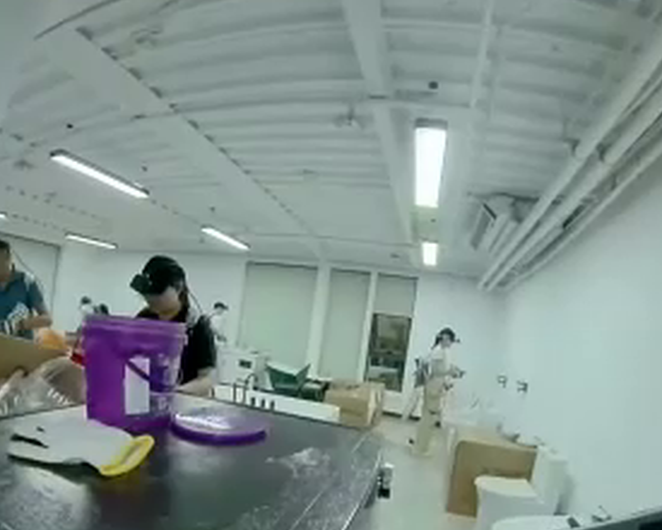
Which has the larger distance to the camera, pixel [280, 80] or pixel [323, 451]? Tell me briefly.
The farther one is pixel [280, 80].
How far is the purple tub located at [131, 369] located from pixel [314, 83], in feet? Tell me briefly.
7.8 ft or so.
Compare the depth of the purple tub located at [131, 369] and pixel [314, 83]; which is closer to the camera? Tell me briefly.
That would be the purple tub located at [131, 369].
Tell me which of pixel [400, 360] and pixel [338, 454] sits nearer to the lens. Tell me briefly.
Pixel [338, 454] is nearer the lens.
